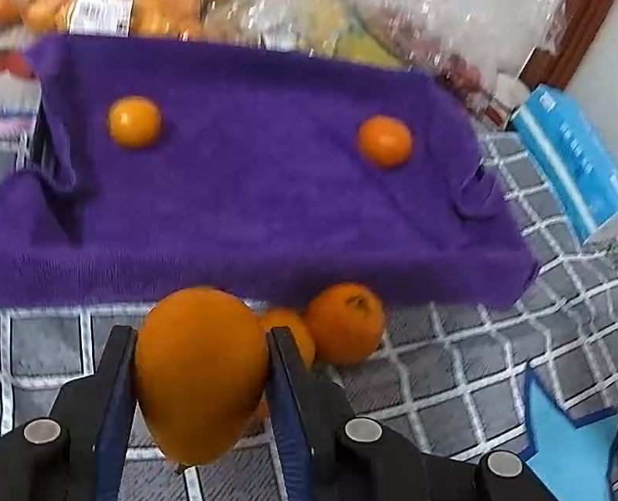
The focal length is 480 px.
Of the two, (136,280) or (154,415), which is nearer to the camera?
(154,415)

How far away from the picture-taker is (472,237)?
0.35 meters

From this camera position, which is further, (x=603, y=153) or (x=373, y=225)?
(x=603, y=153)

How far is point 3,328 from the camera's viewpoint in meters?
0.20

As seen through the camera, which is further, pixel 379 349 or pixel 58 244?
pixel 379 349

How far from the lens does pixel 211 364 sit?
0.322 ft

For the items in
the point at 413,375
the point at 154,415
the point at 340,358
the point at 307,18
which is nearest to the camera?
the point at 154,415

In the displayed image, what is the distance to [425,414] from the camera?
0.858 feet

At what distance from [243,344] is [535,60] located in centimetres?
75.9

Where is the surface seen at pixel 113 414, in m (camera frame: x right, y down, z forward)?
(-0.034, 0.030, 0.078)

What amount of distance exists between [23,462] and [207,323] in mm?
50

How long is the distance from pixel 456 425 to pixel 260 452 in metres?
0.12

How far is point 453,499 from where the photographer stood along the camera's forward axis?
2.78 inches

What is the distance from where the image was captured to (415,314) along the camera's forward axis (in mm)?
303

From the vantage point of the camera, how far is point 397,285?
0.28 metres

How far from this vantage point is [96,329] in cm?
21.9

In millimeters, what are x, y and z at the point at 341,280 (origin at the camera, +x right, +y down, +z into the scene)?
(18, 16, 263)

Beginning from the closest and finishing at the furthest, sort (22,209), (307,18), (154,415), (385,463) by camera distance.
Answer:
1. (385,463)
2. (154,415)
3. (22,209)
4. (307,18)

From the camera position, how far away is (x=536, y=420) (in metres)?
0.28

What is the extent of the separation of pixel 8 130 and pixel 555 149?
1.586ft

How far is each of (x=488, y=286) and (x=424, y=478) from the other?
26.9 cm

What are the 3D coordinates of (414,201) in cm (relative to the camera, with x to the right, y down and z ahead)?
(8.1, -3.6, 35.7)

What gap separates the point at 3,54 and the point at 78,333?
26.5cm
